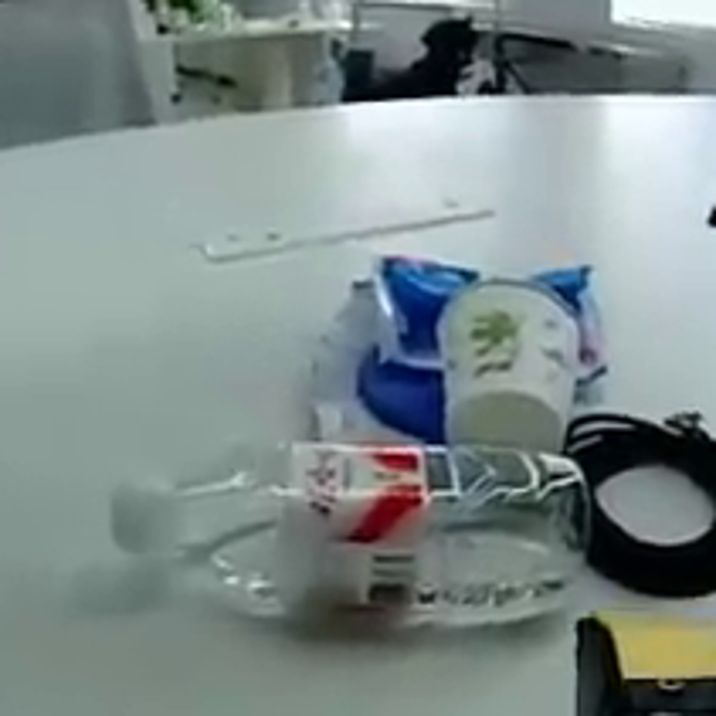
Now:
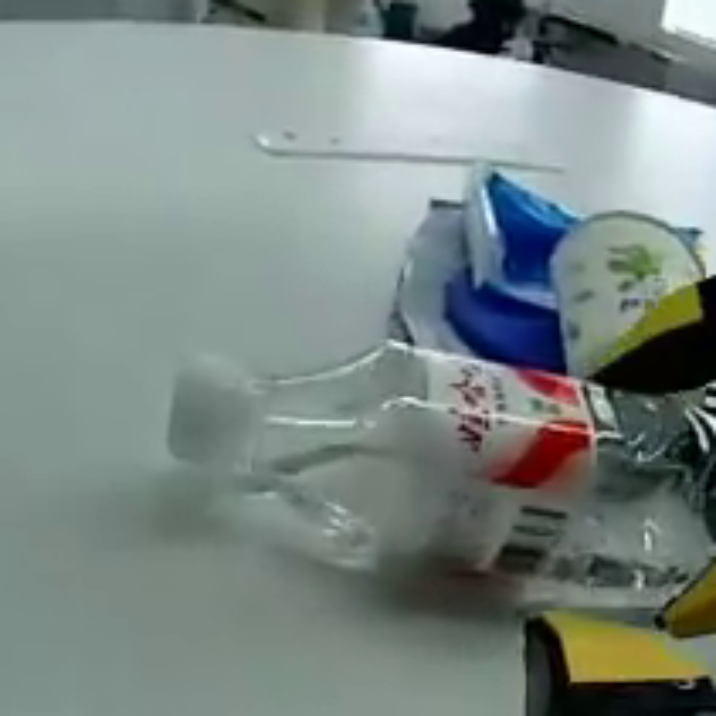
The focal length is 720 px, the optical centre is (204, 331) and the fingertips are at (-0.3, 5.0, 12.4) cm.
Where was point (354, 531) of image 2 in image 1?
[263, 589]
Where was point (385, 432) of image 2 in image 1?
[277, 510]
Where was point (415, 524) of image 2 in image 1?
[299, 579]
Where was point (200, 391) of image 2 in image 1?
[131, 501]
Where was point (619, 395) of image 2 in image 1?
[462, 452]
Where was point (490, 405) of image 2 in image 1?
[338, 483]
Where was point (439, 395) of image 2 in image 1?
[297, 482]
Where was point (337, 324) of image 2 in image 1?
[258, 417]
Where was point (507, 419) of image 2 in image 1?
[350, 492]
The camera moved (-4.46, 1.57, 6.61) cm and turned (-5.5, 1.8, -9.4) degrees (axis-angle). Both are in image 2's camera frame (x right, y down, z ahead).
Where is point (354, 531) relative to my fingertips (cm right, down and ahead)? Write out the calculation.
Match in image 1: (263, 589)
Lens distortion: small
Corrected for the turn = (263, 589) rotated by (5.5, -1.8, 9.4) degrees = (203, 517)
Parallax in x = 203 - 354 = -151 px
Pixels from centre = 203 - 204 = -1 px
Depth = (focal length · move right - pixels from centre · move ahead) / parallax = (720 · (-4.46) - (-1) · 6.61) / (-151) = (-3211.2 - (-6.61)) / (-151) = -3204.59 / (-151) = 21.2 cm
Right of the camera ≈ 4.6 cm
Down from the camera ≈ 6.1 cm
From the fingertips = (right, down, depth) - fingertips = (4.6, 6.1, 21.2) - (-0.3, 5.0, 12.4) = (4.9, 1.1, 8.8) cm
Is that point where the fingertips would close? no
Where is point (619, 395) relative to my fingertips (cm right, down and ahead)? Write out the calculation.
Match in image 1: (462, 452)
Lens distortion: too large to triangulate
Depth ≈ 19.0 cm
Right of the camera ≈ 12.5 cm
Down from the camera ≈ 1.9 cm
From the fingertips = (right, down, depth) - fingertips = (12.5, 1.9, 19.0) - (-0.3, 5.0, 12.4) = (12.8, -3.1, 6.6) cm
Is that point where the fingertips would close? no
